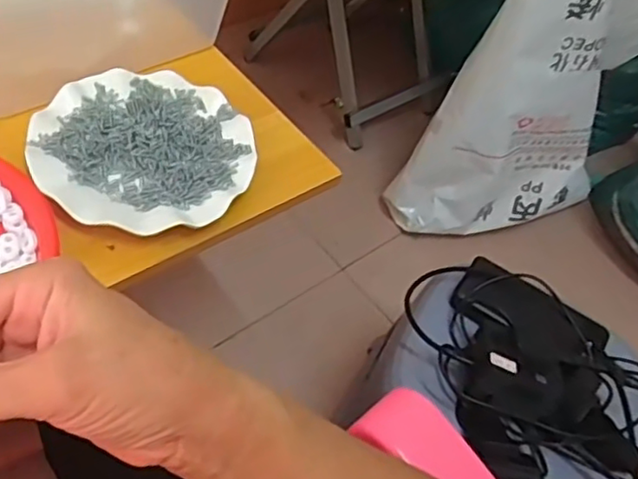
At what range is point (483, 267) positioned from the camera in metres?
0.74

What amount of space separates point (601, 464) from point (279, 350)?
1.608ft

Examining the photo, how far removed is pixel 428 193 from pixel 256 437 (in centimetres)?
86.0

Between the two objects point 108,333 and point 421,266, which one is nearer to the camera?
point 108,333

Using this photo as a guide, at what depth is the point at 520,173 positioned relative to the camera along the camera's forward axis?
3.580 ft

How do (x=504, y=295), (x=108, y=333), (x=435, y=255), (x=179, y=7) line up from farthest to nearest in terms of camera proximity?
1. (x=435, y=255)
2. (x=504, y=295)
3. (x=179, y=7)
4. (x=108, y=333)

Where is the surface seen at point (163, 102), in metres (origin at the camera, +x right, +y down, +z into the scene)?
(-0.139, -0.122, 0.545)

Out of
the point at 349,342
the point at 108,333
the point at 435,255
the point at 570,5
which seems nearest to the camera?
the point at 108,333

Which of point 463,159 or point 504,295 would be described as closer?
point 504,295

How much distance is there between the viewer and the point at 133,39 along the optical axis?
62.2cm

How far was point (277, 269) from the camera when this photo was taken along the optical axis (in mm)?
1105

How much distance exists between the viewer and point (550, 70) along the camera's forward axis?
927 millimetres

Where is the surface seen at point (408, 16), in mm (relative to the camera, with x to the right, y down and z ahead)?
(172, -433, 1227)

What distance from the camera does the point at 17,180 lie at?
460 mm

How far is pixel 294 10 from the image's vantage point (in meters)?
1.17

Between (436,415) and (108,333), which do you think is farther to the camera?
(436,415)

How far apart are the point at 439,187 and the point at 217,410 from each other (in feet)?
2.85

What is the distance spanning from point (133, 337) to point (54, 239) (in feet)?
0.82

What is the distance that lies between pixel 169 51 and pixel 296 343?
1.758 feet

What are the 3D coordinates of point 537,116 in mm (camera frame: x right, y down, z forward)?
(321, -185, 981)

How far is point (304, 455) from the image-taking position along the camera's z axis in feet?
0.90

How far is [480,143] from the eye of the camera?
99.9cm

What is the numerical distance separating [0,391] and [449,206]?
37.26 inches
